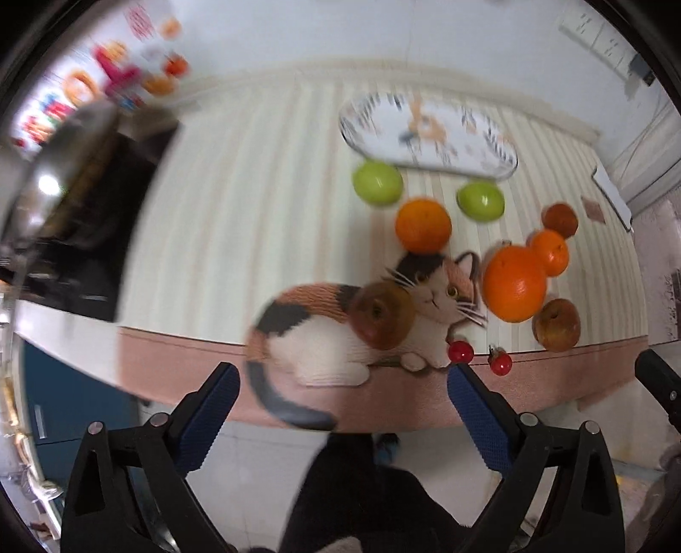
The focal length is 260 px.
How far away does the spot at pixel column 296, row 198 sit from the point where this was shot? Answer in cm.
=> Approximately 31.4 cm.
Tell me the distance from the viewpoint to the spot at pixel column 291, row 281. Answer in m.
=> Approximately 0.281 m.
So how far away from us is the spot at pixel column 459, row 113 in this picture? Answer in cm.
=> Approximately 34.5 cm.
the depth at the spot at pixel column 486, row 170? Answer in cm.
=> Approximately 31.6 cm.
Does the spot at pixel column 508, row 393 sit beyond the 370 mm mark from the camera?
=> No.
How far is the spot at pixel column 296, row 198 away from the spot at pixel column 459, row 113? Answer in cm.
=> Approximately 31.3 cm.
